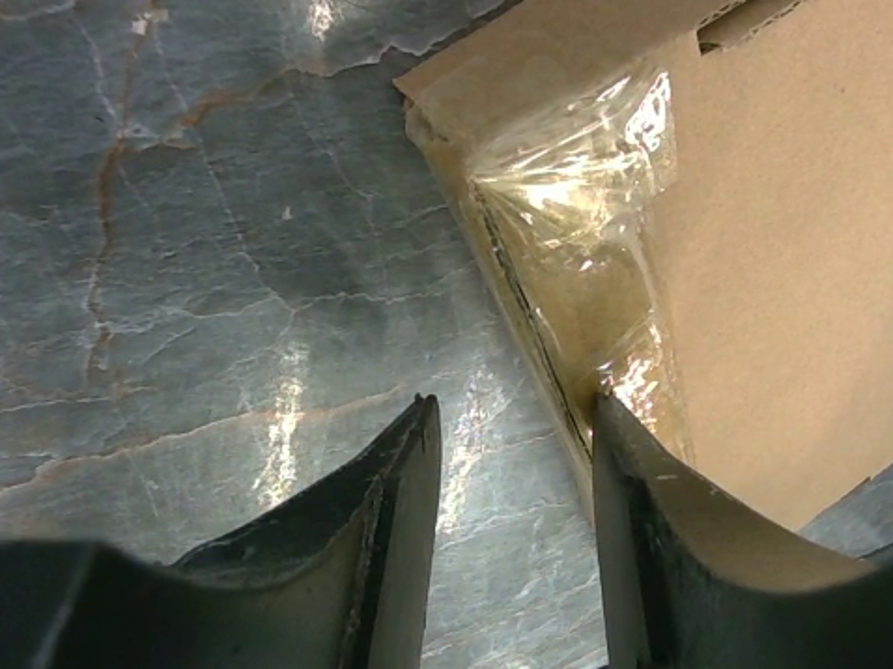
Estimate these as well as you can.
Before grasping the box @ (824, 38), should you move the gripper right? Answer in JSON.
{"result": true}
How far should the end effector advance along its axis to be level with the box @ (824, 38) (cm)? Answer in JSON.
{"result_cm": 2.9}
